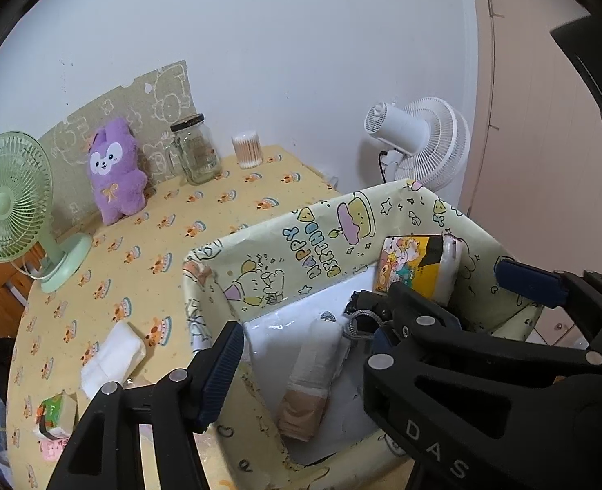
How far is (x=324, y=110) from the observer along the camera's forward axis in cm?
62.4

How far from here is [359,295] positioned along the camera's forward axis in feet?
0.631

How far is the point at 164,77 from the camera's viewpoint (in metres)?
0.414

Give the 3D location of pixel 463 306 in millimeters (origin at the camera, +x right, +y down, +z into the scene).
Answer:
(132, 47, 169)

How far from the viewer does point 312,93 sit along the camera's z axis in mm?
583

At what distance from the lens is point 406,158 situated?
61.4 centimetres

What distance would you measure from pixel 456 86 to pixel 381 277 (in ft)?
3.281

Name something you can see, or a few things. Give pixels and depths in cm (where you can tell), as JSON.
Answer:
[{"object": "white fan", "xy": [422, 140], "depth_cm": 55.9}, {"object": "purple plush", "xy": [116, 172], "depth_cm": 40.2}, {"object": "small tissue pack", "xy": [55, 422]}, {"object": "pale green cartoon-print storage box", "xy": [324, 230], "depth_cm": 19.1}, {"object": "cotton swab tub", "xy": [247, 148], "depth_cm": 49.3}, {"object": "rolled beige-and-white cloth", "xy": [308, 381], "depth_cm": 15.9}]

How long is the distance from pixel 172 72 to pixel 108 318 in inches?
20.24

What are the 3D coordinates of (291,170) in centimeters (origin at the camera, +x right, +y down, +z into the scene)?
(-1.8, -14.3, 47.0)

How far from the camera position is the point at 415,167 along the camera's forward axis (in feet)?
1.935

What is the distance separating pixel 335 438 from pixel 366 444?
0.082 meters

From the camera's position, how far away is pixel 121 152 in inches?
15.77

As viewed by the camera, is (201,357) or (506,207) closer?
(201,357)

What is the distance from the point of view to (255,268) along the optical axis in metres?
0.182

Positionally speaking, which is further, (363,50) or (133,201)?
(363,50)

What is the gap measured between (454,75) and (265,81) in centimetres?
74.8

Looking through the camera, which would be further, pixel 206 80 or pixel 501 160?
pixel 501 160
